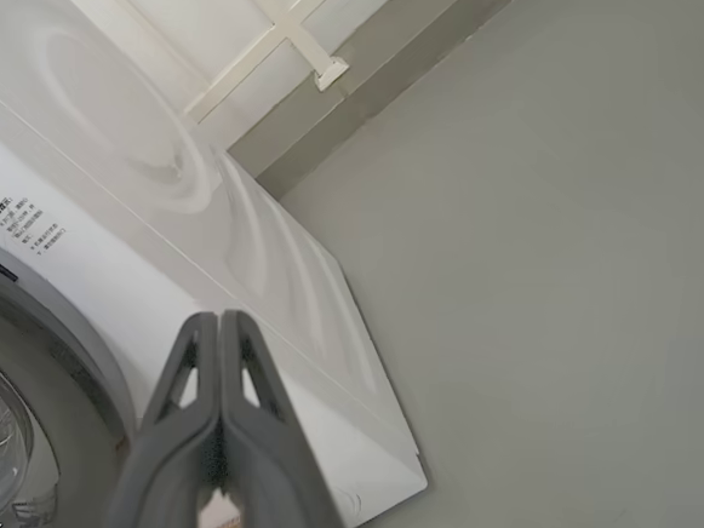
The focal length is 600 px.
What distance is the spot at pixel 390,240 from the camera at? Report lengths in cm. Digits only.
99.3
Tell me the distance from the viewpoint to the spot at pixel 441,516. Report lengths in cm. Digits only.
62.9
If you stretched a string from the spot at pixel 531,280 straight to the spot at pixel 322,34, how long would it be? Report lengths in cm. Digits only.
92.1
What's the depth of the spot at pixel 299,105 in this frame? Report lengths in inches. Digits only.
54.7
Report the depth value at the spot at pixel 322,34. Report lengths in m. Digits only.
1.443
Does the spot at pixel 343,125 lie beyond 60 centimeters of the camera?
Yes
